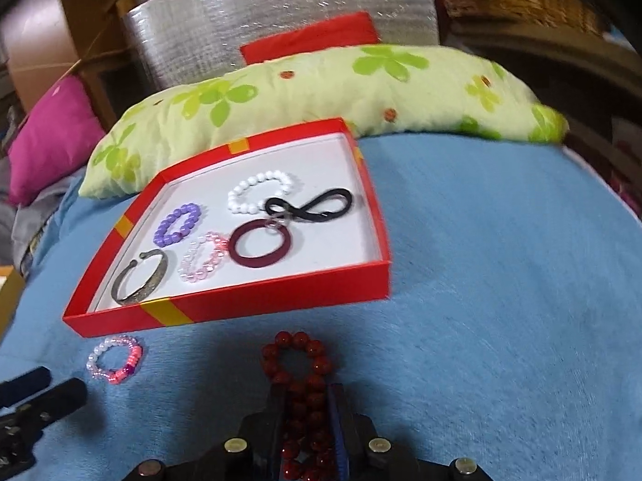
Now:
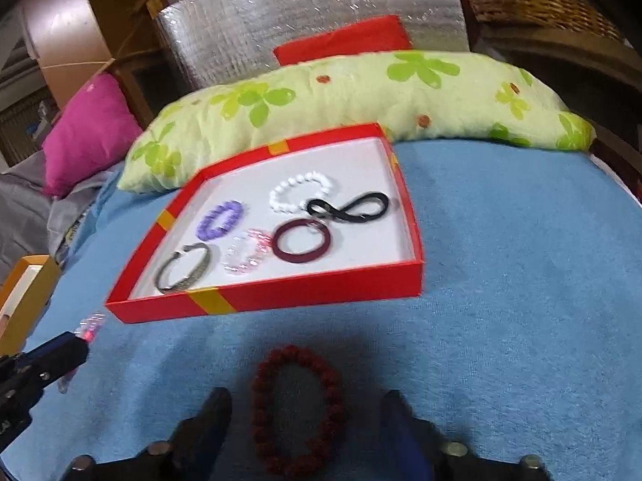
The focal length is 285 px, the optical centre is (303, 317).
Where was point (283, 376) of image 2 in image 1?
[244, 392]
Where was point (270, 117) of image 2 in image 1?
[231, 115]
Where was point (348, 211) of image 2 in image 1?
[309, 210]
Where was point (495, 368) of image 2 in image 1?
[473, 374]
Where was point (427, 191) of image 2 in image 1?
[394, 186]
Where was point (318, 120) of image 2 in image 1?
[280, 116]
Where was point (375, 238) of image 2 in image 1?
[338, 238]
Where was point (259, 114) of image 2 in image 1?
[220, 113]
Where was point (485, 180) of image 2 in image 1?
[454, 173]
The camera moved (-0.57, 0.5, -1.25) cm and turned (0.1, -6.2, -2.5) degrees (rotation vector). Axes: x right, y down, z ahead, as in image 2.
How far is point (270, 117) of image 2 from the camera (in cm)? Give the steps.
Match in image 1: (231, 115)
Lens distortion: too large to triangulate
Depth by eye ≈ 32.0 cm
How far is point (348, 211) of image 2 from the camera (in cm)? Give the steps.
Match in image 1: (309, 210)
Lens distortion: small
Without the rotation = (309, 210) rotated by (-0.1, 6.2, 2.5) degrees = (345, 211)
Parallax in x = 345 − 348 = -3 px, too small to triangulate
Depth by eye ≈ 22.7 cm
